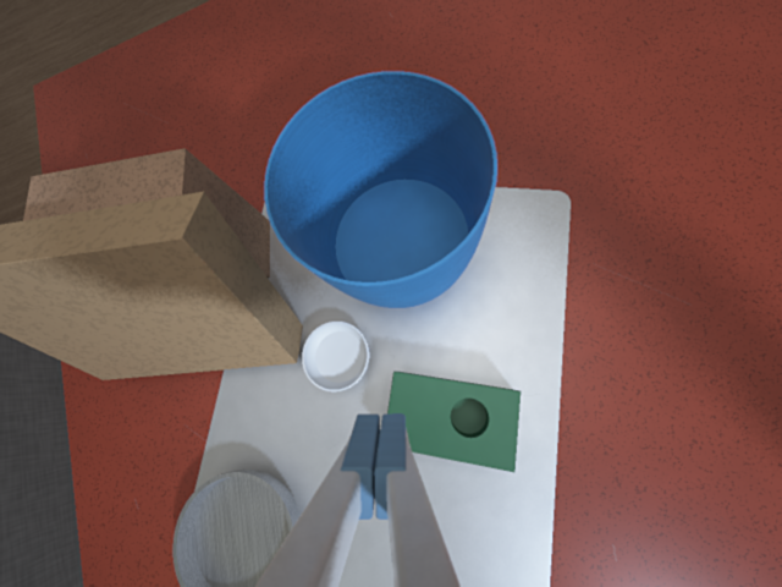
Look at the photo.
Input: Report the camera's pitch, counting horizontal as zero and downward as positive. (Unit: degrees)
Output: 74
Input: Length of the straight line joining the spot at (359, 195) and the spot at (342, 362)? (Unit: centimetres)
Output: 13.6
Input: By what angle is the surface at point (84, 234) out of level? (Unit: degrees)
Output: 23
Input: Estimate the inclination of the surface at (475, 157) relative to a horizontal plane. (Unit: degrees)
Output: 89
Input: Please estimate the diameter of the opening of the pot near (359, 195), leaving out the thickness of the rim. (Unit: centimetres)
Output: 11.9
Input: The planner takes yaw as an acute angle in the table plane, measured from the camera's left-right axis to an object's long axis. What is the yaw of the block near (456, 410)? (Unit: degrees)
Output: 9
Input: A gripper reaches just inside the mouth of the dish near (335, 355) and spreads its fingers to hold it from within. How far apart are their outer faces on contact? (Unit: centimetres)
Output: 4.8
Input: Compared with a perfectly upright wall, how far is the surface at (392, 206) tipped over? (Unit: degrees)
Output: 90
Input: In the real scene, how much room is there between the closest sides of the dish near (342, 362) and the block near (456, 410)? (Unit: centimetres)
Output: 2.1
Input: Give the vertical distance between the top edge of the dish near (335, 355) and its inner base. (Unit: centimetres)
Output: 1.1
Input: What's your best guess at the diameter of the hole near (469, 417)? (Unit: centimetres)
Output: 2.4
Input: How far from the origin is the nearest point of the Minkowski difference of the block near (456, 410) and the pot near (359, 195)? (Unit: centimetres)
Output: 4.2
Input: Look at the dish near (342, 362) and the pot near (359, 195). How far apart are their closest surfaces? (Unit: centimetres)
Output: 2.0
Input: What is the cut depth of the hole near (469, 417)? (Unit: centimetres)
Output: 1.8
